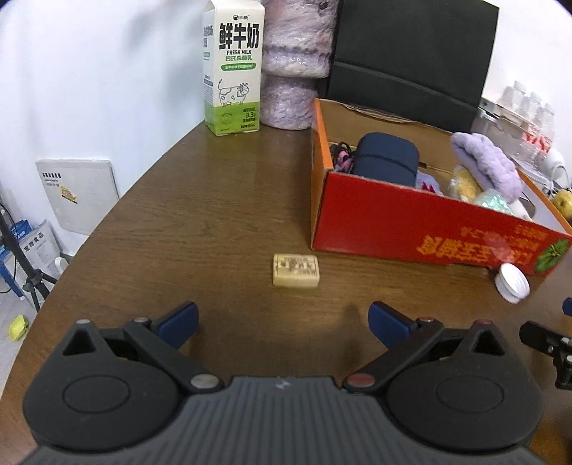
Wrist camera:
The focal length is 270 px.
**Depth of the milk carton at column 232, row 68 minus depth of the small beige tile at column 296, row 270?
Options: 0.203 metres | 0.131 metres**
0.131 metres

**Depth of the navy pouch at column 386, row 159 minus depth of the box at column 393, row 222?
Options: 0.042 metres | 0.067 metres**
0.067 metres

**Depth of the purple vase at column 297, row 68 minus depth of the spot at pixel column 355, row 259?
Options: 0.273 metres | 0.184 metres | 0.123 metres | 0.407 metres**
0.123 metres

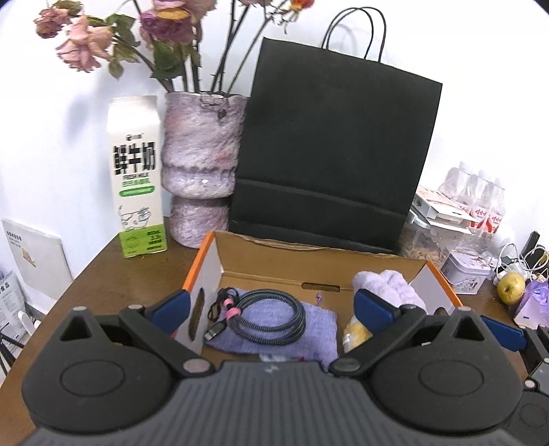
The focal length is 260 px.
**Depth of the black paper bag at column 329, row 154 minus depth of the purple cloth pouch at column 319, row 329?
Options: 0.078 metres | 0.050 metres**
0.050 metres

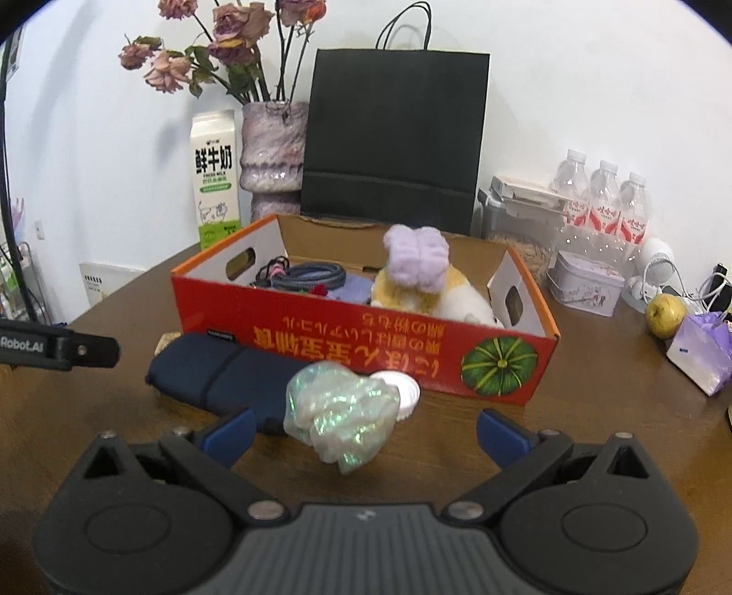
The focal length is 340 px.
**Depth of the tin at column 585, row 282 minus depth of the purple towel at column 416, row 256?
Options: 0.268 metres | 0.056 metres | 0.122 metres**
0.122 metres

